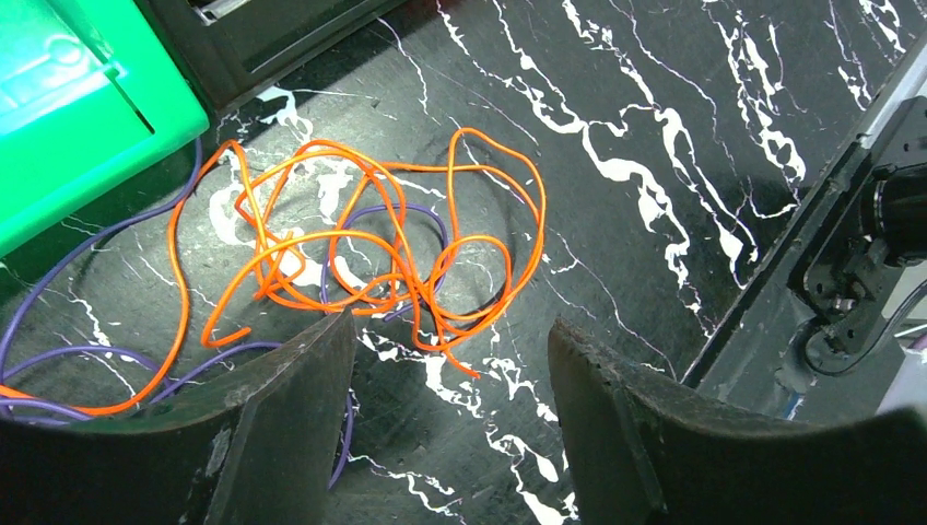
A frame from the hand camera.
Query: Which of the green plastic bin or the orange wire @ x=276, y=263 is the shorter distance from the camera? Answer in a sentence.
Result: Between the green plastic bin and the orange wire @ x=276, y=263, the one closer to the camera is the green plastic bin.
